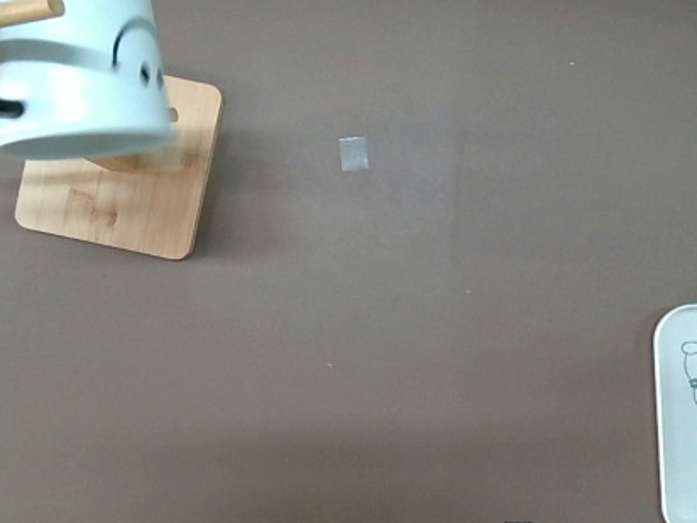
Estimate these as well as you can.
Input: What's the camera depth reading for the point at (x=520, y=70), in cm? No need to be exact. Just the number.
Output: 60
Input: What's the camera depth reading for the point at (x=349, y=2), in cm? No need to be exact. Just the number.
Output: 61
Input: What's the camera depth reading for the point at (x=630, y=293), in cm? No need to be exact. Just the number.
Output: 60
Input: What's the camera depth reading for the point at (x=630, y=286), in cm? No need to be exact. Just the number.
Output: 60
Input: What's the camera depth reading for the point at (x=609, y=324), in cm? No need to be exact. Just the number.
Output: 60
